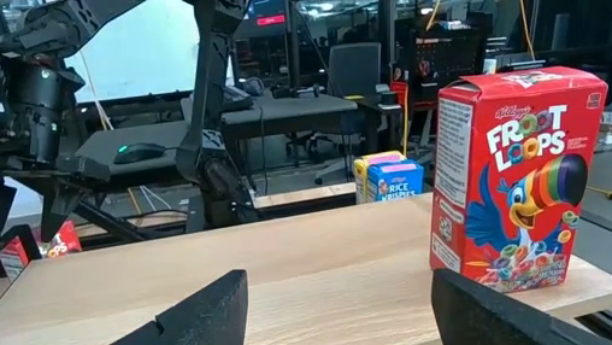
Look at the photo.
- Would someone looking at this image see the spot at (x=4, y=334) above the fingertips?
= no
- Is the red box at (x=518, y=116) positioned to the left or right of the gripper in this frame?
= right
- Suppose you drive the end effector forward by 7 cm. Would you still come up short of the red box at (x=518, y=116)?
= yes
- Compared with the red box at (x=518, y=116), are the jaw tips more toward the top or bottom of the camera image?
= bottom
